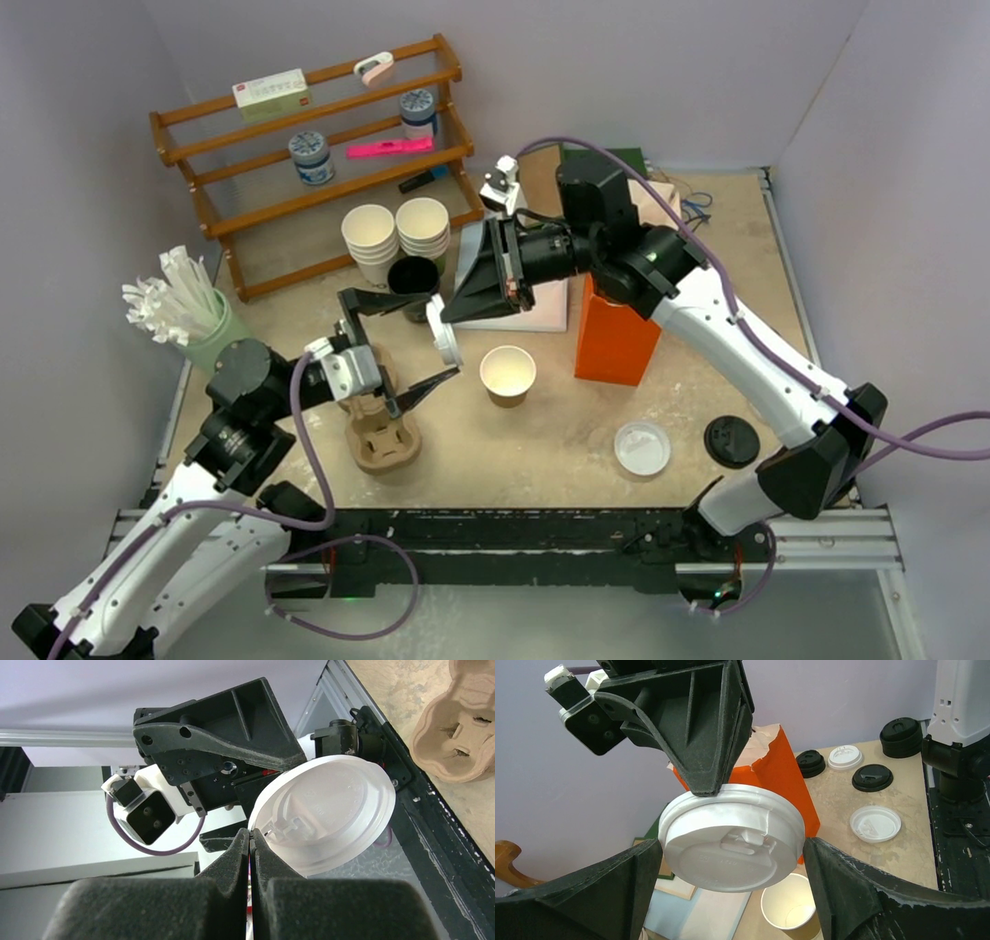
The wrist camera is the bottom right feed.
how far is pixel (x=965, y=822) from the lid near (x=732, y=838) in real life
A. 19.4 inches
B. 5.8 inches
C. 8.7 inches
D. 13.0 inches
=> A. 19.4 inches
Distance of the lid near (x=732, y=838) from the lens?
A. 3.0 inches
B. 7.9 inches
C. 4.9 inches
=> C. 4.9 inches
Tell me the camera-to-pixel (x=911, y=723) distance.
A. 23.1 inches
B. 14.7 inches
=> A. 23.1 inches
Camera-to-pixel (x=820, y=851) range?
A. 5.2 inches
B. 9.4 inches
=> A. 5.2 inches
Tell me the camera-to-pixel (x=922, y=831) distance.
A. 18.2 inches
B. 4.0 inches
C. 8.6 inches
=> A. 18.2 inches
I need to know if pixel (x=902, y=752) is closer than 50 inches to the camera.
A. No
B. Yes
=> B. Yes
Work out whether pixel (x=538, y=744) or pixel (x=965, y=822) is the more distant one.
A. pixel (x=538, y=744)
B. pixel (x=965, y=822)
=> A. pixel (x=538, y=744)
